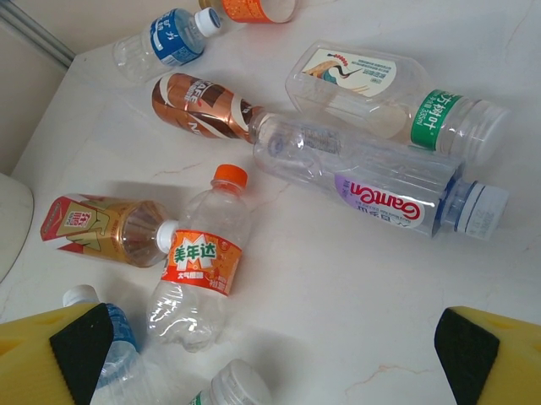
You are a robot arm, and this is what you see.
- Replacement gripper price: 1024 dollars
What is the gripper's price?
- 1024 dollars
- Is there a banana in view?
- No, there isn't.
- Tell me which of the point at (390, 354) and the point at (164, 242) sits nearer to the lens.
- the point at (390, 354)
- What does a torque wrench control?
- How tightly a fastener is turned
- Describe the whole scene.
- Clear and coloured plastic bottles with various labels lie on a pale, faintly veined surface. Some are cut off by the edges of the photo. A yellow and black gripper finger pokes in at each lower corner.
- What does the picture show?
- Several plastic drink bottles lie scattered on a white surface, with yellow and black gripper fingers at the lower edges.
